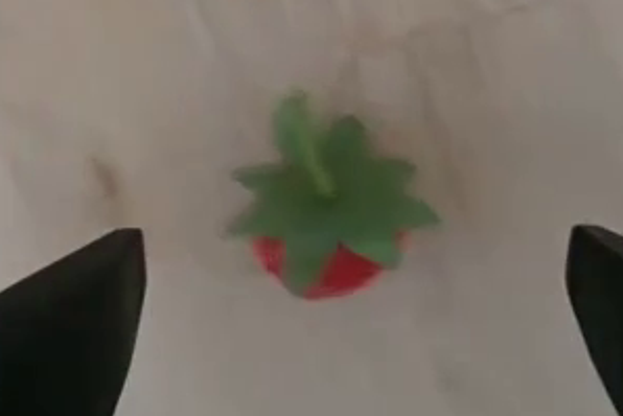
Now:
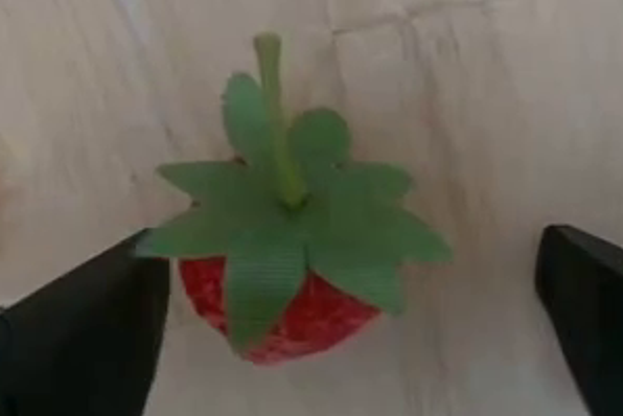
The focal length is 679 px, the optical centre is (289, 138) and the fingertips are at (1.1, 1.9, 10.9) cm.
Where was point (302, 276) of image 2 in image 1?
[335, 249]
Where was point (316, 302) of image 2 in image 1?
[346, 265]
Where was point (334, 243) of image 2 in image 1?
[357, 222]
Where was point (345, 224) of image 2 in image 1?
[365, 208]
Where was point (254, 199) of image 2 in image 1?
[299, 196]
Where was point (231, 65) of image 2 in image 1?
[279, 82]
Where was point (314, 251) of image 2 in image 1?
[343, 231]
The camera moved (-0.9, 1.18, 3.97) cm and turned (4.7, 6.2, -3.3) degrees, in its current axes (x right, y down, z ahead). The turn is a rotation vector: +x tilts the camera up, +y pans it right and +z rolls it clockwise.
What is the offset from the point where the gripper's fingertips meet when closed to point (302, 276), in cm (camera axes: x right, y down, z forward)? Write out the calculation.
Same point in image 1: (335, 249)
Lens distortion: small
Without the rotation = (335, 249) rotated by (-4.7, -6.2, 3.3) degrees = (253, 307)
Shift in x = 253 − 302 = -49 px
Pixels from centre = 253 − 289 = -36 px
Depth = (focal length × move right − pixels from centre × move ahead) ÷ shift = (679 × (-0.9) − (-36) × 3.97) ÷ (-49) = (-611.1 − (-142.92)) ÷ (-49) = -468.18 ÷ (-49) = 9.6 cm
Right of the camera = (x − centre x) × depth ÷ focal length = (302 − 289) × 9.6 ÷ 679 = 0.2 cm
Down from the camera = (y − centre y) × depth ÷ focal length = (276 − 138) × 9.6 ÷ 679 = 2.0 cm
From the fingertips = (right, down, depth) − fingertips = (0.2, 2.0, 9.6) − (1.1, 1.9, 10.9) = (-0.9, 0.1, -1.3) cm
Would closing now pinch that exact spot? yes
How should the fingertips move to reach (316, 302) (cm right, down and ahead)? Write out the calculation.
Same point in image 1: (346, 265)
Lens distortion: small
Without the rotation = (346, 265) rotated by (-4.7, -6.2, 3.3) degrees = (264, 324)
Shift in x = 264 − 316 = -52 px
Pixels from centre = 264 − 289 = -25 px
Depth = (focal length × move right − pixels from centre × move ahead) ÷ shift = (679 × (-0.9) − (-25) × 3.97) ÷ (-52) = (-611.1 − (-99.25)) ÷ (-52) = -511.85 ÷ (-52) = 9.8 cm
Right of the camera = (x − centre x) × depth ÷ focal length = (316 − 289) × 9.8 ÷ 679 = 0.4 cm
Down from the camera = (y − centre y) × depth ÷ focal length = (302 − 138) × 9.8 ÷ 679 = 2.4 cm
From the fingertips = (right, down, depth) − fingertips = (0.4, 2.4, 9.8) − (1.1, 1.9, 10.9) = (-0.7, 0.5, -1.1) cm
Would closing now pinch that exact spot? yes
